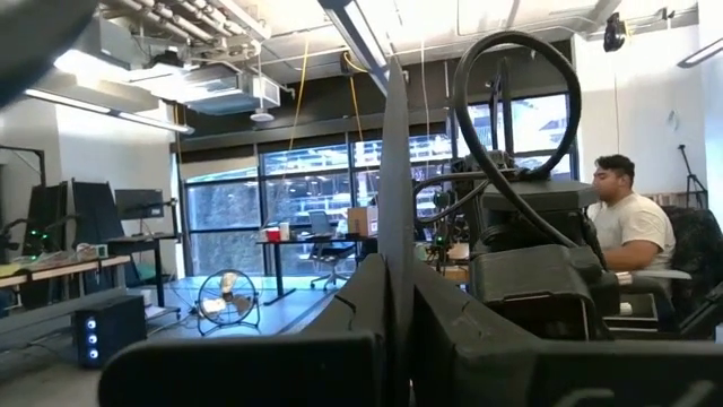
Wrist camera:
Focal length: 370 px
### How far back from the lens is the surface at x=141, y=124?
5.07 m

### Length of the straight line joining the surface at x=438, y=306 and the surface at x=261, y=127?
5.50 m

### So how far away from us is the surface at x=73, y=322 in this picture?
2.88 m

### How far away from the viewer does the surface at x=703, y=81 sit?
3.47 m

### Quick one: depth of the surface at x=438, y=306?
0.07 m

